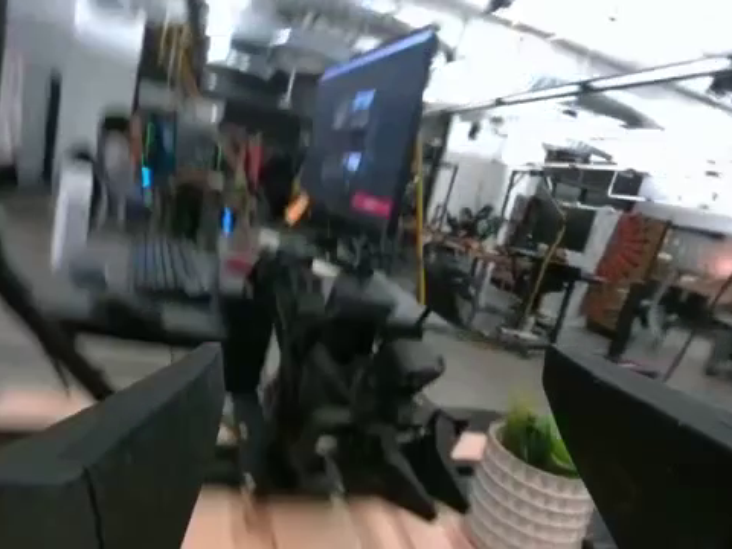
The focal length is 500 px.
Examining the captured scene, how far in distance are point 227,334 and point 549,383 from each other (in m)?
0.84

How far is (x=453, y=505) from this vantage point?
1.349ft

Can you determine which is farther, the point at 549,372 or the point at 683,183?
the point at 683,183

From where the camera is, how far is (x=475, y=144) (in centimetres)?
501.5

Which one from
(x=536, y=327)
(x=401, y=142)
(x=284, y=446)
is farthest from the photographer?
(x=536, y=327)

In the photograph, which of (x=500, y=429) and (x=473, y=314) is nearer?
(x=500, y=429)

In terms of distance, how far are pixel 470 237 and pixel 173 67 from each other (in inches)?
126.56

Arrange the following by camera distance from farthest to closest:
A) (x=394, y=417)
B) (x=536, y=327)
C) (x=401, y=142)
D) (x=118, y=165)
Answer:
(x=536, y=327) → (x=118, y=165) → (x=401, y=142) → (x=394, y=417)

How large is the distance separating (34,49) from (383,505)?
197.37 inches

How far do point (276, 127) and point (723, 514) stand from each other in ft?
14.38

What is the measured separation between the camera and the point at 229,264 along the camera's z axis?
101.0 cm

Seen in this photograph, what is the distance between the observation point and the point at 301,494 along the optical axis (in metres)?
0.58

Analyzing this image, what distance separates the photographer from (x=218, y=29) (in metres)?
4.24

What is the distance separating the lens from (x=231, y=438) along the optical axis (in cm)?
62.9

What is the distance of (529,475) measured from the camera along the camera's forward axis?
531mm

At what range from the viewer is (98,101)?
13.753 feet

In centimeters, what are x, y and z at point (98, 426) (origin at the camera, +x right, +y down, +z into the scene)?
(-3.7, 2.1, 6.5)

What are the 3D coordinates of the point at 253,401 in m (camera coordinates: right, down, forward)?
(-0.172, 0.195, 0.747)

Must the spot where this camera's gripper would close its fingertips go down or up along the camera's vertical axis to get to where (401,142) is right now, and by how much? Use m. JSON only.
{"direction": "up", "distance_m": 0.254}

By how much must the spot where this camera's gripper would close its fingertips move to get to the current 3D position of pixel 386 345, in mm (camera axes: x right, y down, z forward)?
(12, 44, 336)

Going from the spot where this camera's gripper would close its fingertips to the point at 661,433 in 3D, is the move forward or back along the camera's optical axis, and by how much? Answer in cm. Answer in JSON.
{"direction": "back", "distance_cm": 3.3}

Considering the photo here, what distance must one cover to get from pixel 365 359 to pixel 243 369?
0.42 meters

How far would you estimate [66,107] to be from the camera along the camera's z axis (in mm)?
4179

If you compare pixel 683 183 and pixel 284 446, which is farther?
pixel 683 183

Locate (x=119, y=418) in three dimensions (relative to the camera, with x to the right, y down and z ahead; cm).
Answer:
(-3.5, 2.0, 6.8)

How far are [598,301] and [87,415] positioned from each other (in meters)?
5.23

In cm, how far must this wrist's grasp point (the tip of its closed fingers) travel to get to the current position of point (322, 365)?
38.4
